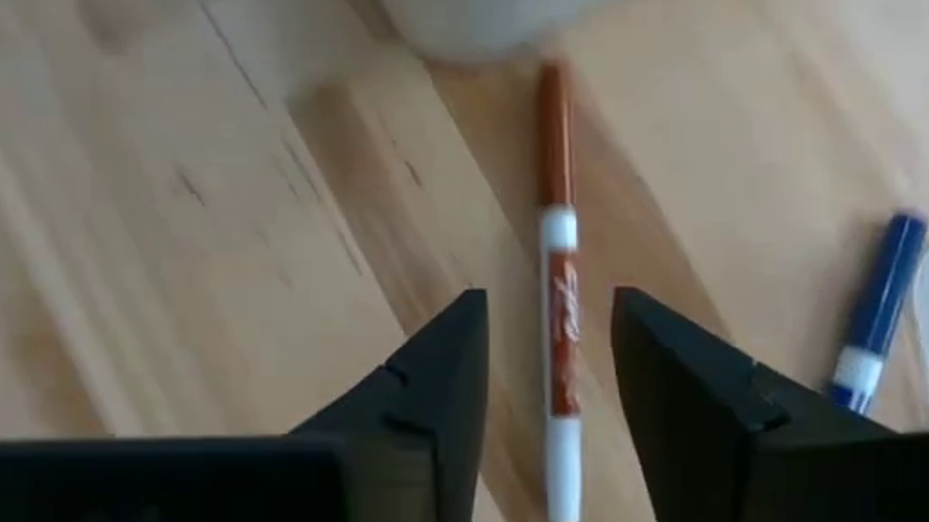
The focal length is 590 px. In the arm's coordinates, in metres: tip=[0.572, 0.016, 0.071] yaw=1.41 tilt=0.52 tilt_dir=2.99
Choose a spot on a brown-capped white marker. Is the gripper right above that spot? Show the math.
Brown-capped white marker: pixel (557, 292)
Where the gripper would land: (535, 308)
Offset right in the image ≈ 0.005 m
Offset up in the image ≈ 0.005 m
Image right, in the arm's axes = (cos(yaw), sin(yaw)) = (cos(1.41), sin(1.41)) = (0.160, 0.987)
Image up, in the arm's axes = (-sin(yaw), cos(yaw)) = (-0.987, 0.160)
Move = offset right × image right + offset up × image up = 0.005 × (0.160, 0.987) + 0.005 × (-0.987, 0.160) = (-0.004, 0.006) m
Target = tip + move = (0.572, 0.016) + (-0.004, 0.006) = (0.568, 0.022) m
Length of the move = √((-0.004)² + 0.006²) = 0.007 m
Lined up (within 0.02 m)? 0.007 < 0.02, so yes
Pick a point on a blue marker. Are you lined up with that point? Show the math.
Blue marker: pixel (877, 310)
Where the gripper would land: (535, 308)
Offset right in the image ≈ 0.102 m
Offset up in the image ≈ -0.001 m
Image right, in the arm's axes = (cos(yaw), sin(yaw)) = (cos(1.41), sin(1.41)) = (0.160, 0.987)
Image up, in the arm's axes = (-sin(yaw), cos(yaw)) = (-0.987, 0.160)
Move = offset right × image right + offset up × image up = 0.102 × (0.160, 0.987) + (-0.001) × (-0.987, 0.160) = (0.017, 0.101) m
Target = tip + move = (0.572, 0.016) + (0.017, 0.101) = (0.589, 0.117) m
Length of the move = √(0.017² + 0.101²) = 0.102 m
Lined up (within 0.02 m)? 0.102 ≥ 0.02, so no
